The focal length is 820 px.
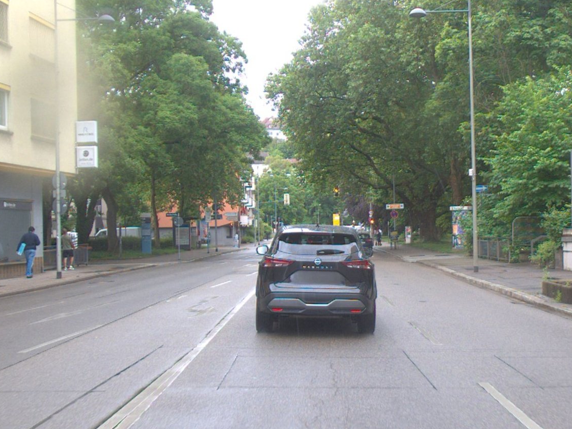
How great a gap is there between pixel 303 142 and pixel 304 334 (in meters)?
54.1

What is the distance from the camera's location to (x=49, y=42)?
106ft

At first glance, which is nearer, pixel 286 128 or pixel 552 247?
pixel 552 247

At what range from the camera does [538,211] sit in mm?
32661

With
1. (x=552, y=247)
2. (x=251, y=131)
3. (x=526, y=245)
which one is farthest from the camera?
(x=251, y=131)

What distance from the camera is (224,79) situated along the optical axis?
187 feet

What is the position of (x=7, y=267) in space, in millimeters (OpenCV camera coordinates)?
(-10116, 1858, 30586)

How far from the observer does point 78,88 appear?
3466cm

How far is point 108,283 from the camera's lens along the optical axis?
1061 inches

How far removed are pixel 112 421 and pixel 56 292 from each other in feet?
58.3

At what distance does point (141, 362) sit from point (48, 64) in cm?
2475

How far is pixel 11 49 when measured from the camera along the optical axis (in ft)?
95.8

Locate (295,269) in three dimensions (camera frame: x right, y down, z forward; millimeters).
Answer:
(137, 739, 11537)

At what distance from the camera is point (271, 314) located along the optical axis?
11623 mm

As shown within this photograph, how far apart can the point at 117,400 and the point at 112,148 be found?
33.5 m

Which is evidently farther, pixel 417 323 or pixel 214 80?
pixel 214 80

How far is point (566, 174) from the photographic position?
105ft

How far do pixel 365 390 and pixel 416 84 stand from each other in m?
54.8

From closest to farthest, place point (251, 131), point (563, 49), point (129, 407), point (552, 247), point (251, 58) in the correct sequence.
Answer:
1. point (129, 407)
2. point (552, 247)
3. point (563, 49)
4. point (251, 131)
5. point (251, 58)

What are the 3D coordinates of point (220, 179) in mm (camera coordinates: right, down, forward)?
(-5882, -2983, 74553)

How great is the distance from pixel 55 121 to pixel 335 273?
78.1 feet

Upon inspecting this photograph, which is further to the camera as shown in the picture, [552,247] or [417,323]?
[552,247]

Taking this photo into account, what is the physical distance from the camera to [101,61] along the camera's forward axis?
45.6m
